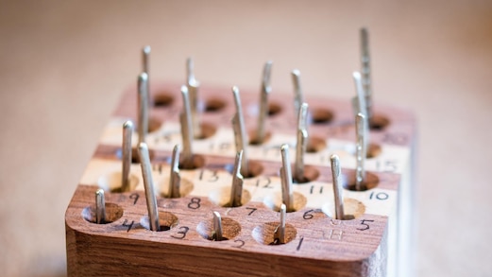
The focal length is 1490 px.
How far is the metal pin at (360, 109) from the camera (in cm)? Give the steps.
Edge pixels: (352, 72), (367, 152)
Actual span ≈ 2.0 cm
Span in the image = √((367 - 352)² + (152 - 72)²) = 81 px
Depth = focal length · actual span / span in the image = 1490 · 2.0 / 81 = 36.8 cm
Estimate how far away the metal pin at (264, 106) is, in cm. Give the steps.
Edge pixels: (268, 61), (259, 143)
Actual span ≈ 2.1 cm
Span in the image = √((268 - 259)² + (143 - 61)²) = 82 px
Depth = focal length · actual span / span in the image = 1490 · 2.1 / 82 = 38.2 cm
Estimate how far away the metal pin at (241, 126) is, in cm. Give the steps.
Edge pixels: (233, 86), (246, 176)
Actual span ≈ 2.3 cm
Span in the image = √((246 - 233)² + (176 - 86)²) = 91 px
Depth = focal length · actual span / span in the image = 1490 · 2.3 / 91 = 37.7 cm
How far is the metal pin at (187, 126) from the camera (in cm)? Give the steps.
Edge pixels: (185, 85), (186, 168)
Actual span ≈ 2.1 cm
Span in the image = √((186 - 185)² + (168 - 85)²) = 83 px
Depth = focal length · actual span / span in the image = 1490 · 2.1 / 83 = 37.7 cm
